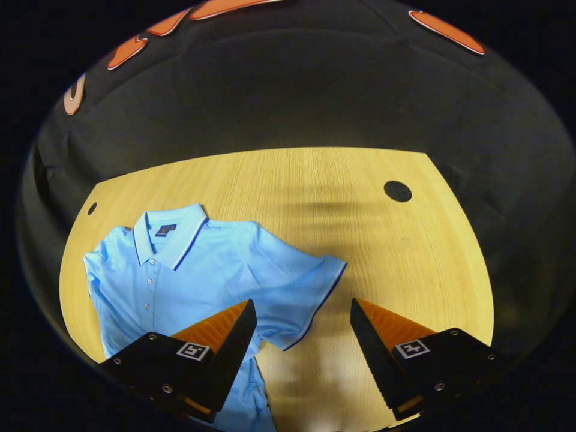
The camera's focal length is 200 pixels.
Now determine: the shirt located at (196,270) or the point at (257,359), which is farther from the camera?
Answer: shirt located at (196,270)
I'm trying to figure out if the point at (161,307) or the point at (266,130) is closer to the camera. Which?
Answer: point at (161,307)
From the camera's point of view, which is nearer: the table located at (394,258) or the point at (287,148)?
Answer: table located at (394,258)
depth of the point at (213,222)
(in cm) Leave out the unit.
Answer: 27.9
